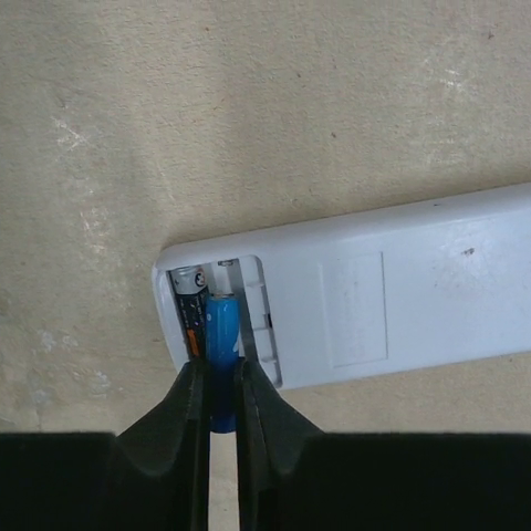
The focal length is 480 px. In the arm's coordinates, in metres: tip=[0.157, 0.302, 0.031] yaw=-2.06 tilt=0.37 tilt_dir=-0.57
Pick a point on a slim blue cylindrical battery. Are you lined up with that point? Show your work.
Slim blue cylindrical battery: pixel (224, 303)
Where the gripper would land: (223, 322)
Offset right in the image ≈ 0.000 m
Offset up in the image ≈ 0.019 m
Image right, in the arm's axes = (cos(yaw), sin(yaw)) = (cos(-2.06), sin(-2.06)) = (-0.470, -0.883)
Image up, in the arm's axes = (-sin(yaw), cos(yaw)) = (0.883, -0.470)
Move = offset right × image right + offset up × image up = 0.000 × (-0.470, -0.883) + 0.019 × (0.883, -0.470) = (0.017, -0.009) m
Goal = tip + move = (0.157, 0.302) + (0.017, -0.009) = (0.174, 0.293) m
Length of the move = √(0.017² + (-0.009)²) = 0.019 m
Lined up (within 0.02 m)? 0.019 < 0.02, so yes
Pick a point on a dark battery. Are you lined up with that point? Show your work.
Dark battery: pixel (188, 277)
Where the gripper would land: (223, 322)
Offset right in the image ≈ -0.010 m
Offset up in the image ≈ 0.023 m
Image right, in the arm's axes = (cos(yaw), sin(yaw)) = (cos(-2.06), sin(-2.06)) = (-0.470, -0.883)
Image up, in the arm's axes = (-sin(yaw), cos(yaw)) = (0.883, -0.470)
Move = offset right × image right + offset up × image up = -0.010 × (-0.470, -0.883) + 0.023 × (0.883, -0.470) = (0.025, -0.002) m
Goal = tip + move = (0.157, 0.302) + (0.025, -0.002) = (0.182, 0.300) m
Length of the move = √(0.025² + (-0.002)²) = 0.025 m
Lined up (within 0.02 m)? 0.025 ≥ 0.02, so no
